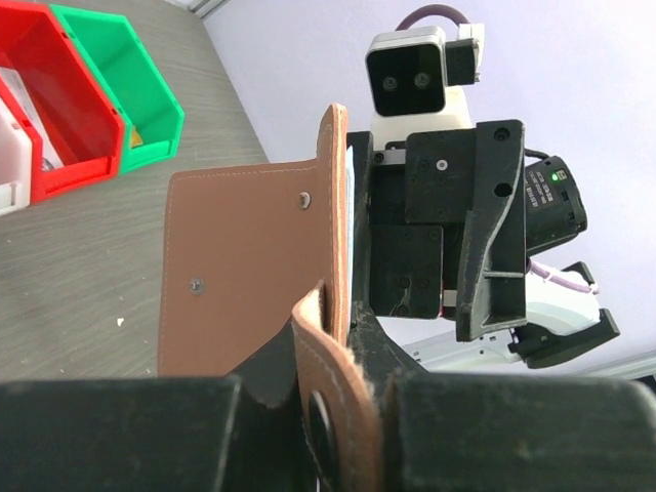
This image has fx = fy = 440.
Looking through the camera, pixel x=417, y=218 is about 232 mm away.
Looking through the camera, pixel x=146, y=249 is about 555 mm away.
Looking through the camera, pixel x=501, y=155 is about 205 mm away.
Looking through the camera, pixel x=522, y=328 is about 537 mm away.
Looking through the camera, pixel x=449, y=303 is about 228 mm away.
